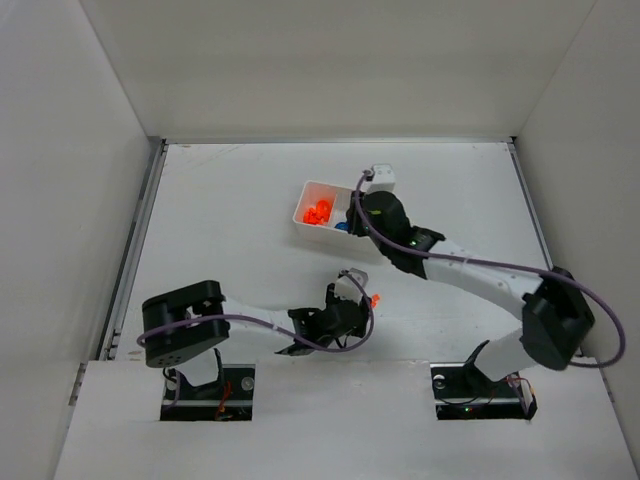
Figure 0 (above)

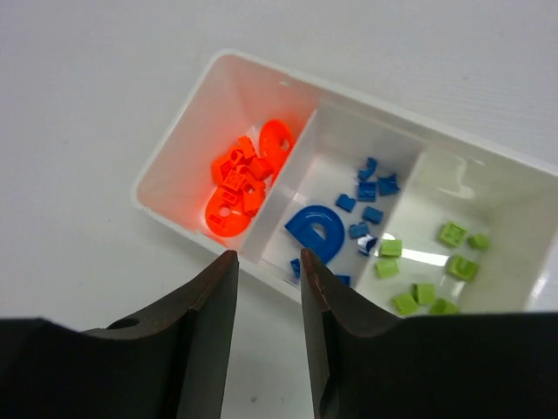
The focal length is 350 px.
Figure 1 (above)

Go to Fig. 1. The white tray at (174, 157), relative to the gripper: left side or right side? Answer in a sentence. In the photo, the white tray at (174, 157) is found to the left of the gripper.
